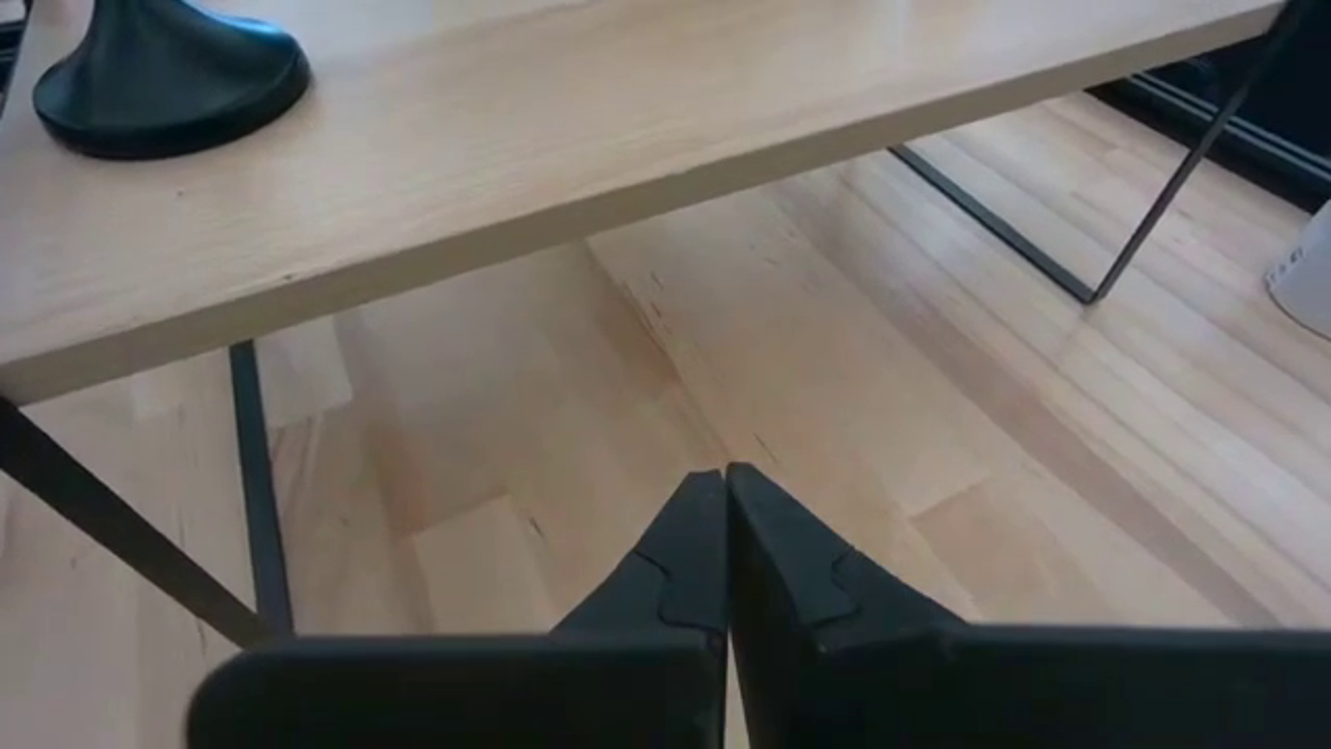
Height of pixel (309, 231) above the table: 0.0 centimeters.
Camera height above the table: 9.4 centimeters.
